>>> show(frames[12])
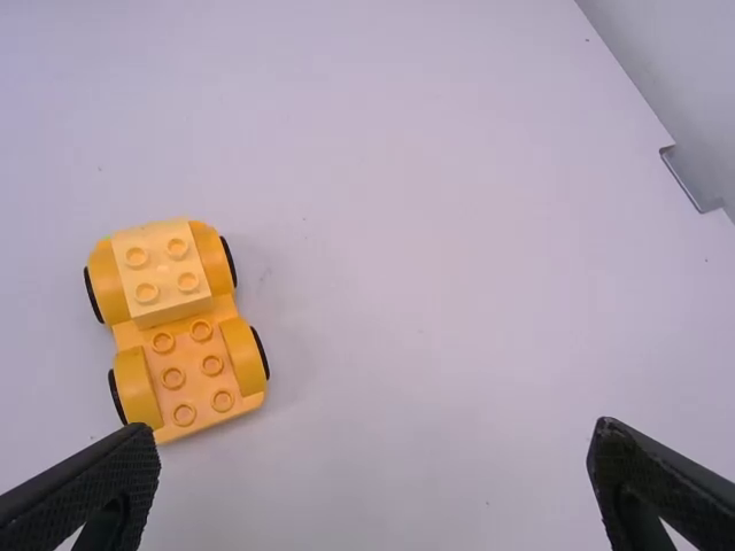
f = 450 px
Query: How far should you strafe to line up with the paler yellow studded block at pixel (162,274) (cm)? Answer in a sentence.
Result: It comes to 8.5 cm to the left.
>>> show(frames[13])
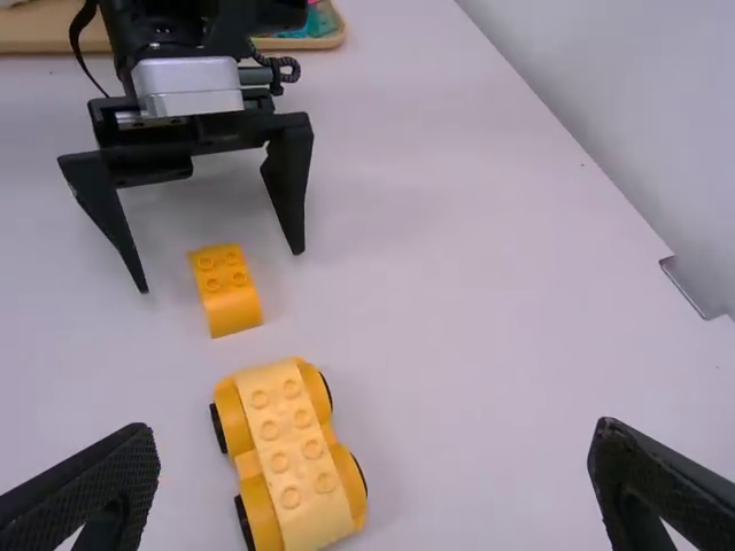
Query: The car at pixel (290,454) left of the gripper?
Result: yes
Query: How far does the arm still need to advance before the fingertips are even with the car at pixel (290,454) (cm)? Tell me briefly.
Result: 8.2 cm along the approach axis.
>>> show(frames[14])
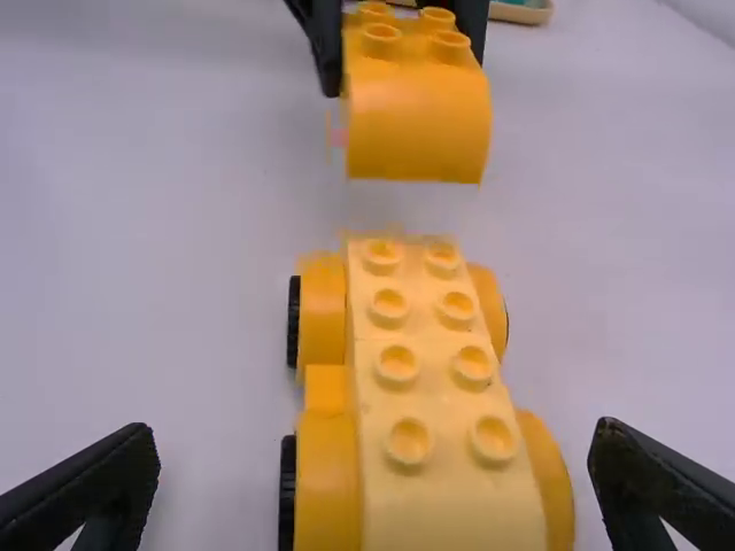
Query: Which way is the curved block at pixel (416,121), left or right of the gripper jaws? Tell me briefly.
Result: From what I can see, right.
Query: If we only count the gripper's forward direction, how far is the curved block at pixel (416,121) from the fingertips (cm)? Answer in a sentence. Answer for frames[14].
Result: It's 3.9 cm.
